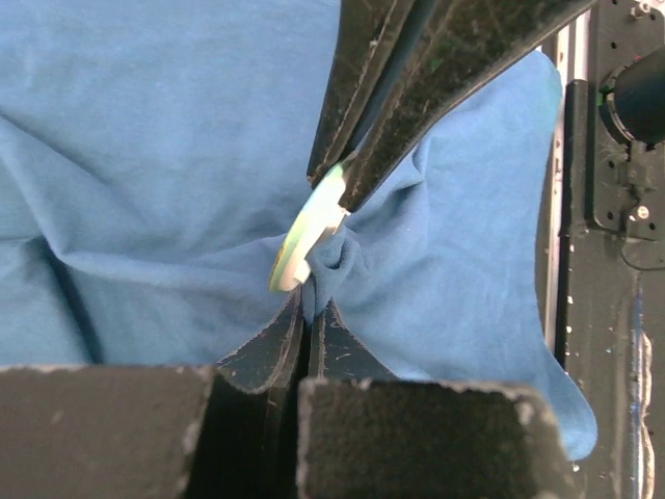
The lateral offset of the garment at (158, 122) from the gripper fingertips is 9.2 centimeters to the left.
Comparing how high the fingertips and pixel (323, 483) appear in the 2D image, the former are higher.
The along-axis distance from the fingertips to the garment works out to 11.7 centimeters.
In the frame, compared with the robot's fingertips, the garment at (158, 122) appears higher.
